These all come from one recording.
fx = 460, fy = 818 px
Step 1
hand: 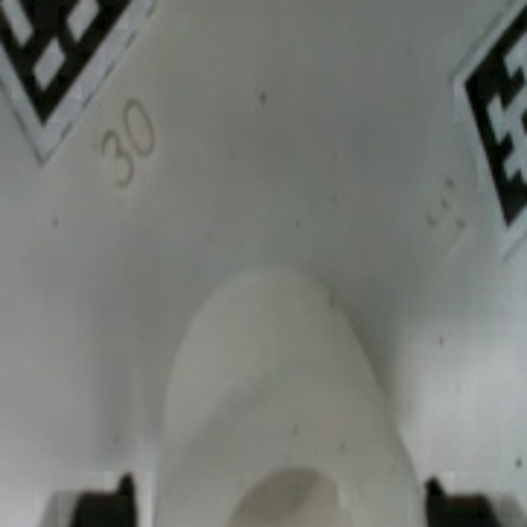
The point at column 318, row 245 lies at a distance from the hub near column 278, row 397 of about 0.03 m.
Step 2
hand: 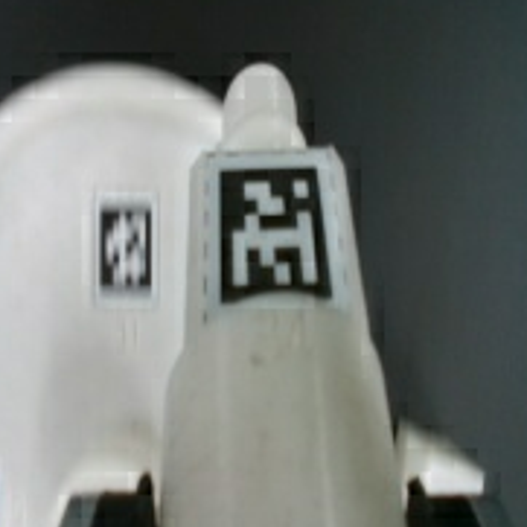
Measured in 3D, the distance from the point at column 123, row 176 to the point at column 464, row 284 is 0.14 m.
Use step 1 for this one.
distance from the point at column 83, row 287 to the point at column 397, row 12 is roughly 0.06 m
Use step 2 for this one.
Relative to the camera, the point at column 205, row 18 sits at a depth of 0.19 m.
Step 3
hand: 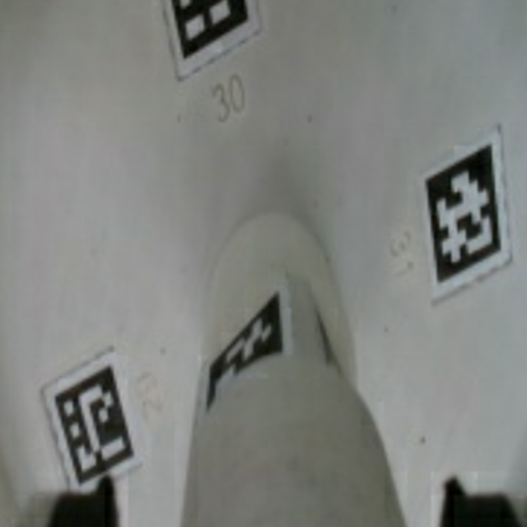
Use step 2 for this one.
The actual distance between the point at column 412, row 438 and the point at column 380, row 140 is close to 0.07 m.
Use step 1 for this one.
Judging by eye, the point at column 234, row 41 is 0.08 m from the camera.
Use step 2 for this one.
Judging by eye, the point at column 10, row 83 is 0.18 m from the camera.
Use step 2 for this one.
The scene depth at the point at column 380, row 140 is 0.19 m.
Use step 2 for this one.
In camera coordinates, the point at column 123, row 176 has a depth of 0.18 m.
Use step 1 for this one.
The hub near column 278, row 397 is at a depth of 0.06 m.
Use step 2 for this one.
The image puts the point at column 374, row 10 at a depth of 0.19 m.
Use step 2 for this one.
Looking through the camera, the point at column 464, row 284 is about 0.19 m away.
